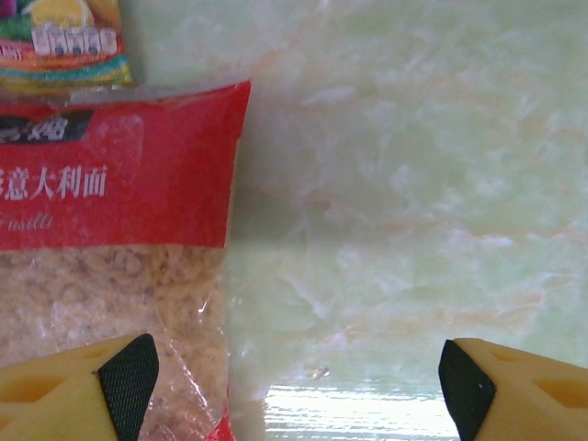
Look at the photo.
Distance of the spot at pixel x=50, y=302 from the lens? Round it.

It's about 16 cm away.

Pick the nearer of the spot at pixel x=249, y=276 and the spot at pixel x=195, y=323.

That would be the spot at pixel x=195, y=323.

What is the depth value of the spot at pixel x=443, y=146? Round it.

Approximately 20 cm.

Between the spot at pixel x=274, y=41 and the spot at pixel x=220, y=119, which is further from where the shot was taken?

It's the spot at pixel x=274, y=41.

Say whether the spot at pixel x=441, y=165 is located less than 30 cm from the camera that shot this.

Yes

How far do you reckon the spot at pixel x=443, y=146 is from the spot at pixel x=441, y=165? Round it.

The distance is about 1 cm.

